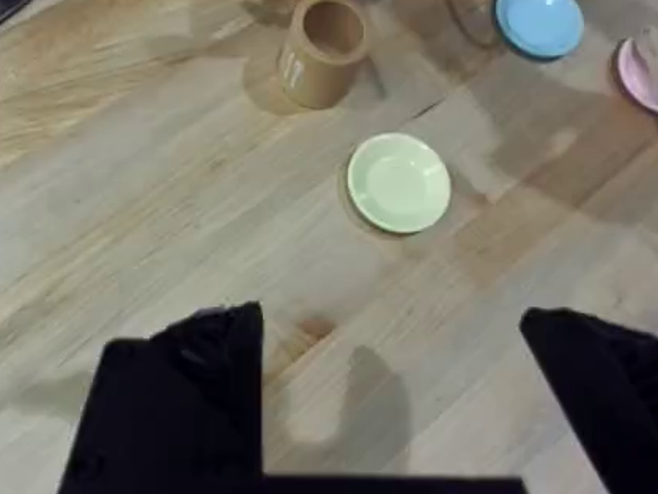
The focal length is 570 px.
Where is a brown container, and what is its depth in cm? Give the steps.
Position in the image: (326, 46)
Endpoints: (287, 38), (359, 62)
Size in the image = √((359 − 287)² + (62 − 38)²) = 76 px
Actual size ≈ 5.3 cm
Distance from the camera = focal length × actual size ÷ size in the image = 570 × 5.3 ÷ 76 = 39.8 cm
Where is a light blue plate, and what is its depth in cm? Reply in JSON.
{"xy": [540, 18], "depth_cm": 49.1}
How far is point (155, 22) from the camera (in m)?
0.437
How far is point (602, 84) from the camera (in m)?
0.491
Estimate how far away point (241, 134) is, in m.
0.426
